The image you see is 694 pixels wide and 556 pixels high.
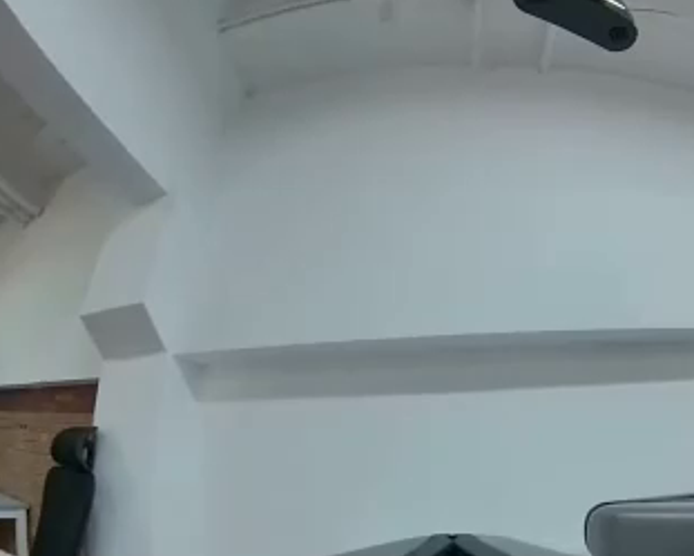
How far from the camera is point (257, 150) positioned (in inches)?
70.66

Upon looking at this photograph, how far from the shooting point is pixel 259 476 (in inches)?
44.52

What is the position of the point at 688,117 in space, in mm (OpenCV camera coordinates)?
(1784, -1095, 1300)

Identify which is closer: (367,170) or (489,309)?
(489,309)

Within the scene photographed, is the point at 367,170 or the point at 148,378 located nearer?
the point at 148,378

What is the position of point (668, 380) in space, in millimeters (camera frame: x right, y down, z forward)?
(1169, 316, 835)

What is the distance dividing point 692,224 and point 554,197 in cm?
63.7

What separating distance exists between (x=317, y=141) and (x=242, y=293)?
82.6 centimetres

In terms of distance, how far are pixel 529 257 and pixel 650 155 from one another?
94.0 centimetres

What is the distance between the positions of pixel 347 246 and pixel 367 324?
336 mm

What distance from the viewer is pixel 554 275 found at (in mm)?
1027

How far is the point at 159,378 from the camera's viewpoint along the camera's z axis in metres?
1.248

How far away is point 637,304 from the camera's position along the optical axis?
88.4 centimetres

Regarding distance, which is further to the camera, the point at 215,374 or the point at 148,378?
the point at 215,374

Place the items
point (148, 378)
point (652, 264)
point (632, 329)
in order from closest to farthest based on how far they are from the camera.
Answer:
1. point (632, 329)
2. point (652, 264)
3. point (148, 378)

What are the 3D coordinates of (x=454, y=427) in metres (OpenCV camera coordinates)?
(0.346, 0.499, 1.013)

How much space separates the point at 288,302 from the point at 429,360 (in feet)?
1.798

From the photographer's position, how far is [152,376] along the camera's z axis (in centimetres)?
126.4

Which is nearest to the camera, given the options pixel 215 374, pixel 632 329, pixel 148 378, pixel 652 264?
pixel 632 329

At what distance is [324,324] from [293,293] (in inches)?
7.32

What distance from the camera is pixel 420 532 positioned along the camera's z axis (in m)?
0.867

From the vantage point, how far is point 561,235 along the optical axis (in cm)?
110.1

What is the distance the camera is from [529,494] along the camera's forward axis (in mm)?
819
